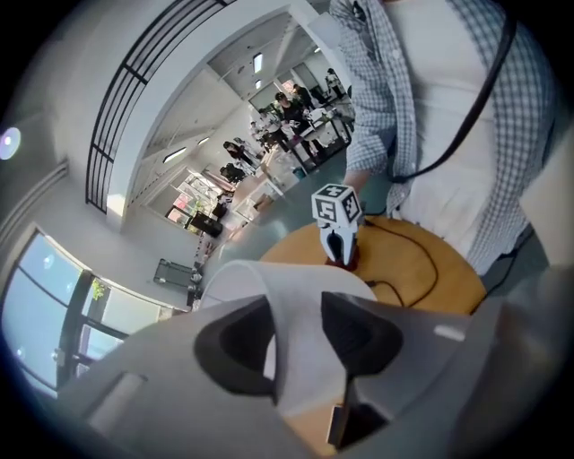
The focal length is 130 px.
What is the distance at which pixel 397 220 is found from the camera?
36.2cm

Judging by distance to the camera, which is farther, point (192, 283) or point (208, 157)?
point (208, 157)

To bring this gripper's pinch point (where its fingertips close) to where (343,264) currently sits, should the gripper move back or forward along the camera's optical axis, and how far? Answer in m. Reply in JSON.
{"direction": "forward", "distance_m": 0.237}

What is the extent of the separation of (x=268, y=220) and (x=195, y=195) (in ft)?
11.281

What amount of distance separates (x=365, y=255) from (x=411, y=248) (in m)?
0.135

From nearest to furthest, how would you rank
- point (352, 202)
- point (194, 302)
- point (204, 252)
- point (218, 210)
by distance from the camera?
1. point (352, 202)
2. point (194, 302)
3. point (204, 252)
4. point (218, 210)

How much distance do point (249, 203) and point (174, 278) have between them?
8.049 ft

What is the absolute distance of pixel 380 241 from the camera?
1.211 feet

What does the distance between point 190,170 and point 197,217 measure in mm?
2235

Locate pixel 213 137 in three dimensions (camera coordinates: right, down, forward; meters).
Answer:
(-2.724, -3.173, 3.803)

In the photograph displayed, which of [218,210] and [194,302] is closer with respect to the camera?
[194,302]

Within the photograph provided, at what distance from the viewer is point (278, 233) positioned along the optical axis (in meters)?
1.841

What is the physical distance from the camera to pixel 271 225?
80.65 inches

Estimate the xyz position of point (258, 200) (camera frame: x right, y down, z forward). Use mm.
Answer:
(-675, -567, 2675)

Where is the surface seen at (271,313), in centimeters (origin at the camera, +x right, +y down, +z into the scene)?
(-1.4, 5.7, 8.1)

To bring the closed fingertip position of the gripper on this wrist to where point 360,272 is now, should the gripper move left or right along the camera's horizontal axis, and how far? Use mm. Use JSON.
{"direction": "right", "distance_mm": 194}

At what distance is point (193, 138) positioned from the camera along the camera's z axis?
9.534 ft

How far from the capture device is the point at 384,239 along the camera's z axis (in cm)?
36.4

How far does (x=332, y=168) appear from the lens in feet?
6.043

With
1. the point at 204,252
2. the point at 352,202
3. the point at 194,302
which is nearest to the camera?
the point at 352,202

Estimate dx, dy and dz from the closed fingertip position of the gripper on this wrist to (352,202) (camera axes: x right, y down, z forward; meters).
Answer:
(0.123, -0.109, 0.162)

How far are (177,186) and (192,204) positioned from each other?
797 mm

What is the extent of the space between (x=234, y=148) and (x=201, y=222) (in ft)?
7.060

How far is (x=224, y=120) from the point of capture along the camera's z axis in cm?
359.8

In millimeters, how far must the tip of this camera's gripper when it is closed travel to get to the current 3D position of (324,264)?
362

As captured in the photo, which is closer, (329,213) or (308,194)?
(329,213)

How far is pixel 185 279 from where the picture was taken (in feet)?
8.244
